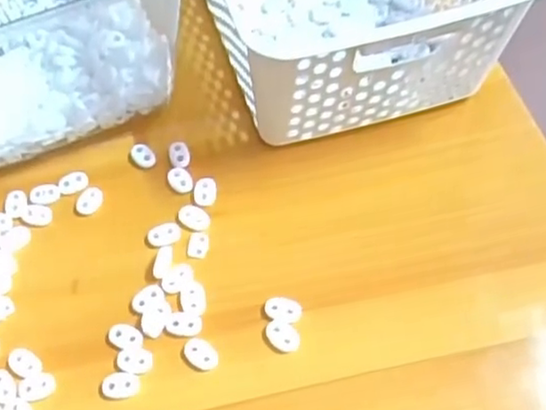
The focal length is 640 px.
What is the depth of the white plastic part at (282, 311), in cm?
42.4
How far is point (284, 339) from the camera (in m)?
0.409
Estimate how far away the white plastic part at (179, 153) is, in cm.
49.0
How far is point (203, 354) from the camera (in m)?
0.413
